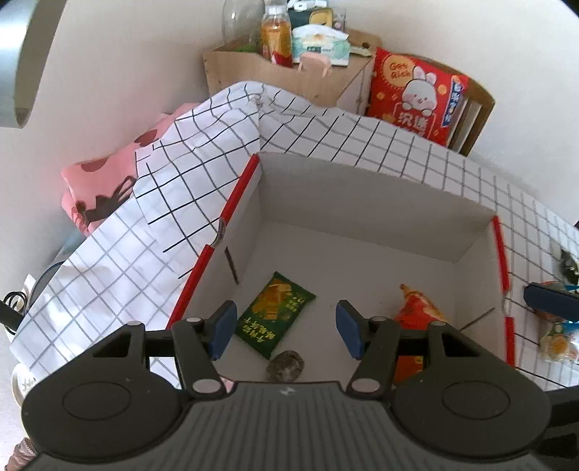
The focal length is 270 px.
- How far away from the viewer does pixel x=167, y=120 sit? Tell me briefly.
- 499 millimetres from the camera.
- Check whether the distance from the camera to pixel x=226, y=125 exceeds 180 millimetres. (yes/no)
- Yes
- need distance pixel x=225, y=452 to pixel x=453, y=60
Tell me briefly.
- My estimate is 1151 millimetres.
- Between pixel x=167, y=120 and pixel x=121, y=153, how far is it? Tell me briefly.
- I'd say 125 millimetres.
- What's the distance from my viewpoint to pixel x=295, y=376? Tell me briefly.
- Somewhere near 223 millimetres.
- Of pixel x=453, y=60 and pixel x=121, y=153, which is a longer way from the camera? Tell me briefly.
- Probably pixel x=453, y=60.
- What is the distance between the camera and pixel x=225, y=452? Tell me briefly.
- It's 38 millimetres away.
